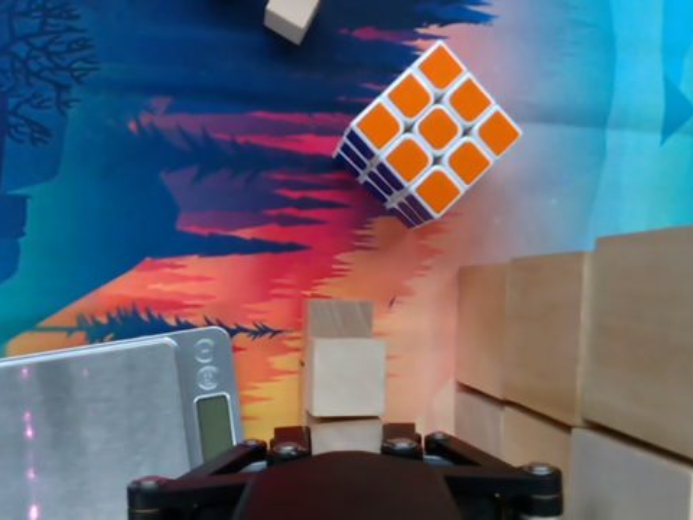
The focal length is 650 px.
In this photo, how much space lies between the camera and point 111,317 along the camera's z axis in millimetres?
306

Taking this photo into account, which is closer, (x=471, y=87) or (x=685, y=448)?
(x=685, y=448)

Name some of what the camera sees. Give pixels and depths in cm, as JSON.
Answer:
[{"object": "flat silver scale", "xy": [71, 419], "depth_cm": 28.8}]

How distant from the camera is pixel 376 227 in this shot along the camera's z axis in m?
0.33

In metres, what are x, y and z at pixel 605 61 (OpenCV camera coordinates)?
(0.140, -0.107, 0.354)

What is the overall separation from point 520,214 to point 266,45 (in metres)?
0.15

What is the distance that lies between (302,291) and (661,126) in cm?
21.6

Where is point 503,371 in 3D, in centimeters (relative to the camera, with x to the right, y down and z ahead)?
(6.6, 4.7, 27.4)

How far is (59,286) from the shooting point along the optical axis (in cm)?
30.3

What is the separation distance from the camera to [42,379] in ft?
0.94

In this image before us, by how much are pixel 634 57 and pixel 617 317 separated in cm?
21.5

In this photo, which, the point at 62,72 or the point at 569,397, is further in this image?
the point at 62,72

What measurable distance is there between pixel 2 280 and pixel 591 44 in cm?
31.9

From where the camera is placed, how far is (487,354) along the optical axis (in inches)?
11.54

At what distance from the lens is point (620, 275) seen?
201 mm

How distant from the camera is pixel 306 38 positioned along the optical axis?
32.7 cm

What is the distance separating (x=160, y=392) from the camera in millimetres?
295

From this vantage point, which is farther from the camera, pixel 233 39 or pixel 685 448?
pixel 233 39
